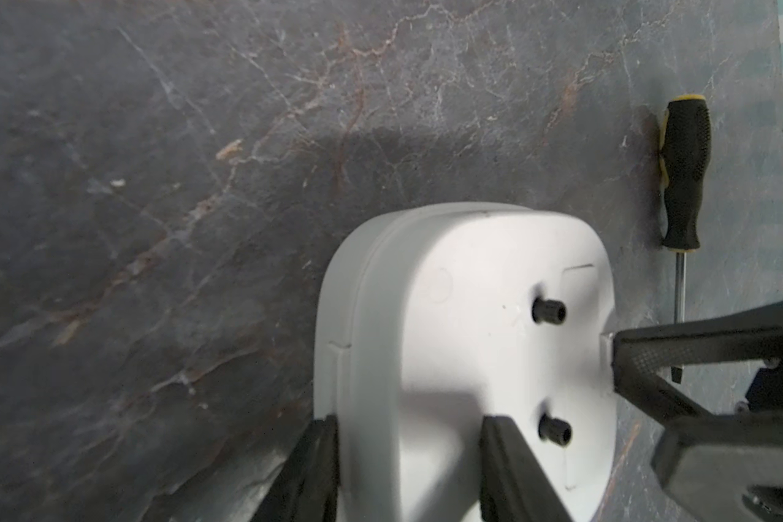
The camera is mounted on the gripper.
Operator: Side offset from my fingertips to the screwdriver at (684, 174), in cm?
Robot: From here, 15.4 cm to the right.
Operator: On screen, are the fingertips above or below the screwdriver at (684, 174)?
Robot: The fingertips appear below the screwdriver at (684, 174) in the picture.
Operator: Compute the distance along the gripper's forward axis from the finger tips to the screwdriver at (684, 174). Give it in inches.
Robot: 5.9 in or so.
